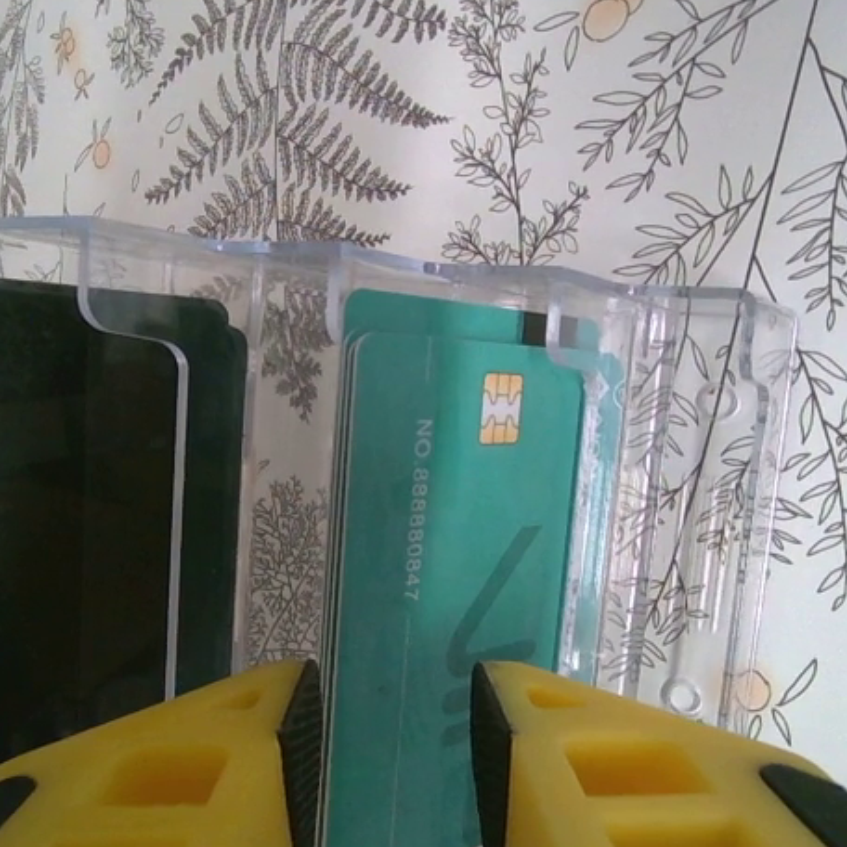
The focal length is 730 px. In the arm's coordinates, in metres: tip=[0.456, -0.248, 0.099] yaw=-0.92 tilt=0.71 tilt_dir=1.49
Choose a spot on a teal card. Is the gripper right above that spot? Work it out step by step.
Teal card: at (459, 470)
Going straight down, the gripper lands at: (458, 657)
Gap right in the picture ≈ 0.000 m
Gap up in the picture ≈ 0.029 m
Picture right, in the arm's axes = (cos(yaw), sin(yaw)) = (cos(-0.92), sin(-0.92)) = (0.606, -0.796)
Picture up, in the arm's axes = (-sin(yaw), cos(yaw)) = (0.796, 0.606)
Move = gap right × picture right + gap up × picture up = 0.000 × (0.606, -0.796) + 0.029 × (0.796, 0.606) = (0.023, 0.018) m
Goal = tip + move = (0.456, -0.248) + (0.023, 0.018) = (0.479, -0.230) m
Distance to move = √(0.023² + 0.018²) = 0.029 m
Lined up (within 0.02 m)? 0.029 ≥ 0.02, so no
